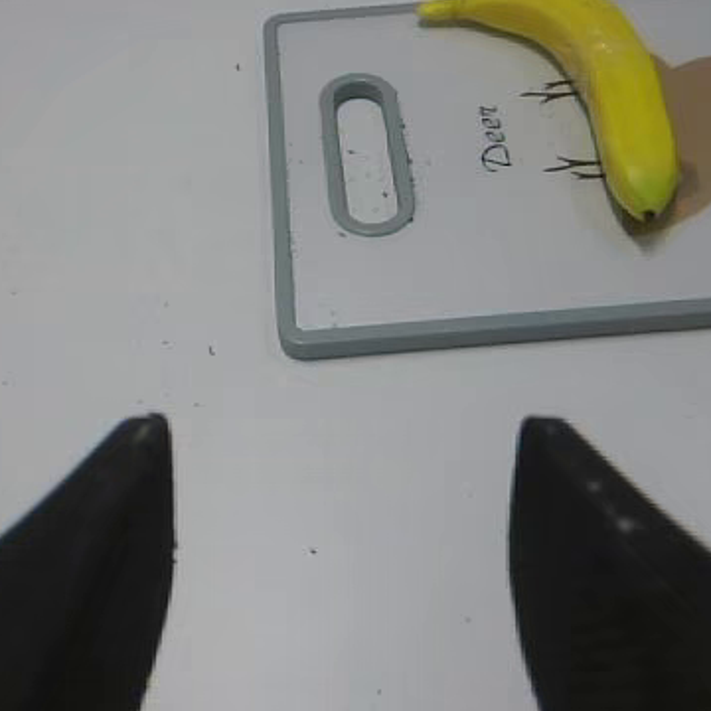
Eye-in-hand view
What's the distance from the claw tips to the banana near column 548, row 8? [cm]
Roughly 41.3 centimeters.
